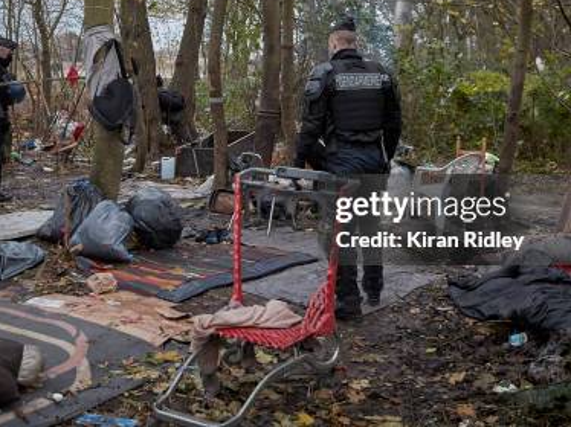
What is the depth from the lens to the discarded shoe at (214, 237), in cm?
680.1
